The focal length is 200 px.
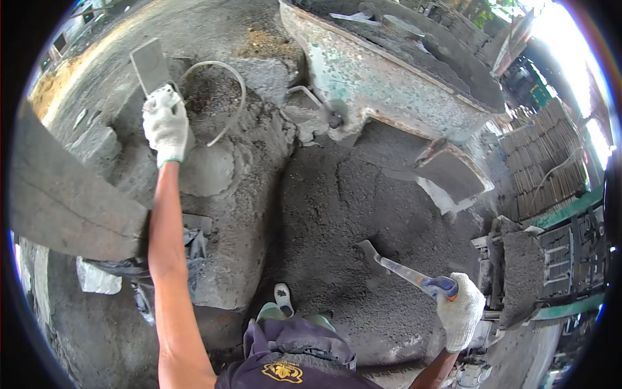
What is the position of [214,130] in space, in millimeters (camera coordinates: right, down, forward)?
(-356, -237, 615)

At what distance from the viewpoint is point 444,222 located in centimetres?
131.8

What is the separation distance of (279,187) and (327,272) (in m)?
0.580

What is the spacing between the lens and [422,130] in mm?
737

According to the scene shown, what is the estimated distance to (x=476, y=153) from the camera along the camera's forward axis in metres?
1.840

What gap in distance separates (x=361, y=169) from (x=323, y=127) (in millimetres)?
313

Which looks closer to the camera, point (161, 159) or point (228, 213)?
point (161, 159)

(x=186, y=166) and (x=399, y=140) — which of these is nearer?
(x=186, y=166)

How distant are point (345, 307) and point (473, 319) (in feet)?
3.572

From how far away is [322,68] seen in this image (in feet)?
2.233

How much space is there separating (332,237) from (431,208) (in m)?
0.692

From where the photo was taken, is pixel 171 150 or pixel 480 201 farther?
pixel 480 201

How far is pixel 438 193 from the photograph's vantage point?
1.191m

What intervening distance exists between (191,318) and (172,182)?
0.245m

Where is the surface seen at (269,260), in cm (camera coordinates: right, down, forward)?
(-28.0, 38.1, 115.1)

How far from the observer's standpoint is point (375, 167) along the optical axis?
1069 mm

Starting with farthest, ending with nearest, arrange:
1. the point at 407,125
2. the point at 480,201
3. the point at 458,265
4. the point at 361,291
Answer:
the point at 480,201 → the point at 458,265 → the point at 361,291 → the point at 407,125

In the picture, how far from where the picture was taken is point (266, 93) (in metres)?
0.751

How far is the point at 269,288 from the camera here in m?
1.168

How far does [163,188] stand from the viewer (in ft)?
0.931

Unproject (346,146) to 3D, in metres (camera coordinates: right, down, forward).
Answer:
(0.160, -0.261, 0.995)

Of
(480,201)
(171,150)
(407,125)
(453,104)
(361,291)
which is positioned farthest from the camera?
(480,201)

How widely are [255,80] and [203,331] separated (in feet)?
4.330
